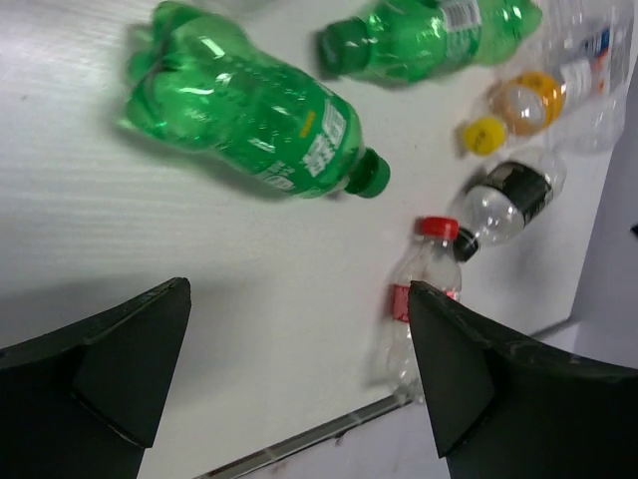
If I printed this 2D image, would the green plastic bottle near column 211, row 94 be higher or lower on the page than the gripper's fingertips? higher
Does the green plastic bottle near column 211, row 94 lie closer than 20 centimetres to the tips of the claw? yes
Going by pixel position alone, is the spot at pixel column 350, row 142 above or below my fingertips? above
